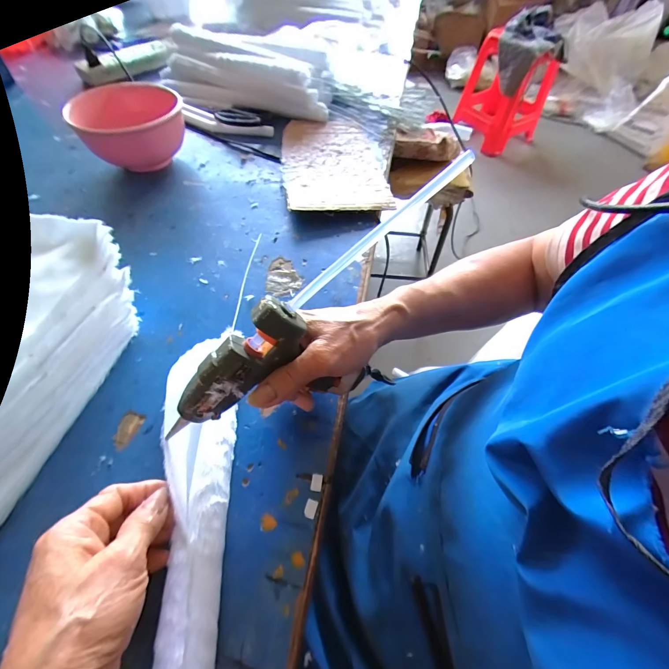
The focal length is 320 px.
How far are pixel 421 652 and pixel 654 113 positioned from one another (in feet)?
7.806

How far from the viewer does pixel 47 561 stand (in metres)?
0.160

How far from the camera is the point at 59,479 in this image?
25.5 cm

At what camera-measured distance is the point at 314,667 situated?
299 mm

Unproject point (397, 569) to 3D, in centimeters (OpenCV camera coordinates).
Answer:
(5.2, 19.5, 26.8)

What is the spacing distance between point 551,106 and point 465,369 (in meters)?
2.231

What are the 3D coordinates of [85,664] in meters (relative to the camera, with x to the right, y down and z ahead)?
(-0.106, 0.141, 0.138)

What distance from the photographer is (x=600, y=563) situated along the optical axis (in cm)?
12.9

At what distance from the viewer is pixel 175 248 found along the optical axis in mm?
403

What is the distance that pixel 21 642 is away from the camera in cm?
13.8

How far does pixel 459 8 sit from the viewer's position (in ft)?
5.534

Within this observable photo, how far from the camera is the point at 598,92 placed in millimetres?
1797

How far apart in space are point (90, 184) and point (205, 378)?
455mm

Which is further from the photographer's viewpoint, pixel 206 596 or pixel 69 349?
pixel 69 349

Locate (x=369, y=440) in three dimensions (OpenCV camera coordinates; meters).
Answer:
(0.042, 0.130, 0.396)

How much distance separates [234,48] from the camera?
584 millimetres

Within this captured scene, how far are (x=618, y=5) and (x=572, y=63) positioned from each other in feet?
1.034

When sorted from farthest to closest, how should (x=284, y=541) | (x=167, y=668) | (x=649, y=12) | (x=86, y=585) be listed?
(x=649, y=12) → (x=284, y=541) → (x=167, y=668) → (x=86, y=585)

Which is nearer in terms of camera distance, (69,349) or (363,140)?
(69,349)

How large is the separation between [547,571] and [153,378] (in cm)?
31.2

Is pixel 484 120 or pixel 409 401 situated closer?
pixel 409 401

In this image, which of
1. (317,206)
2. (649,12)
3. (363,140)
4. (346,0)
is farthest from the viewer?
(649,12)

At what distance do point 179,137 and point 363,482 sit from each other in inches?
21.47
